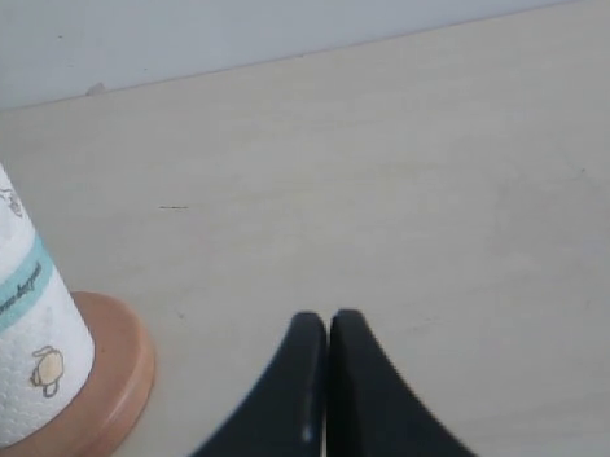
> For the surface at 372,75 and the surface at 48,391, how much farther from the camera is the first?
27.7cm
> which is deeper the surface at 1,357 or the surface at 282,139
the surface at 282,139
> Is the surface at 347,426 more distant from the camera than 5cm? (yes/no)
yes
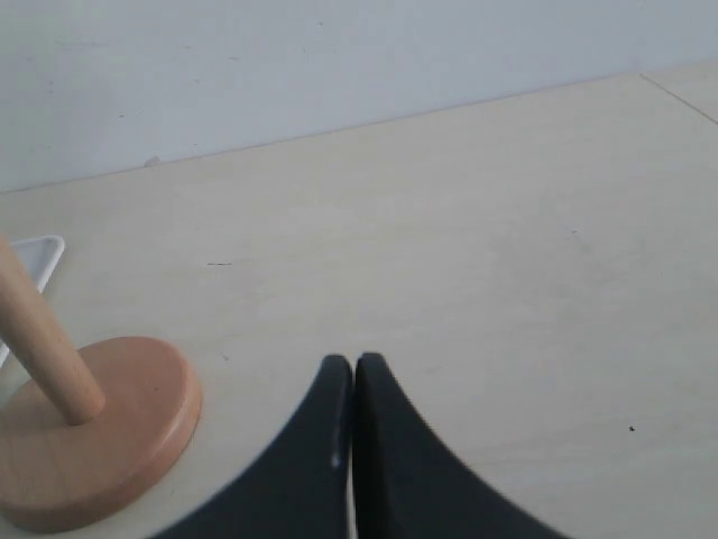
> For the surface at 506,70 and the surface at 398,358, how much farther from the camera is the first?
29.1cm
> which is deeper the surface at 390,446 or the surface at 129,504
the surface at 129,504
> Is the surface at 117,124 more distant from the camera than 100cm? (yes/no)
no
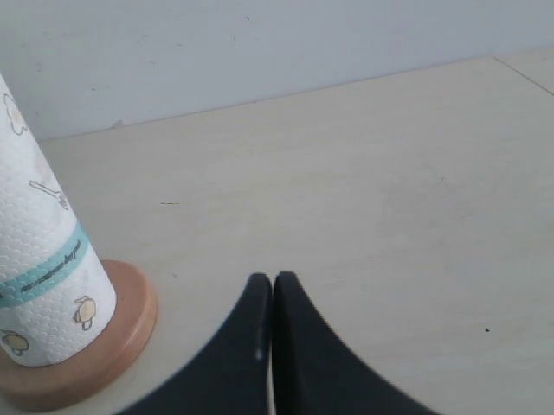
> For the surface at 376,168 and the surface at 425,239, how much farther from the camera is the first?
9.9cm
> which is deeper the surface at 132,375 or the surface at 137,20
the surface at 137,20
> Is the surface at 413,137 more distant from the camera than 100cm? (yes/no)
no
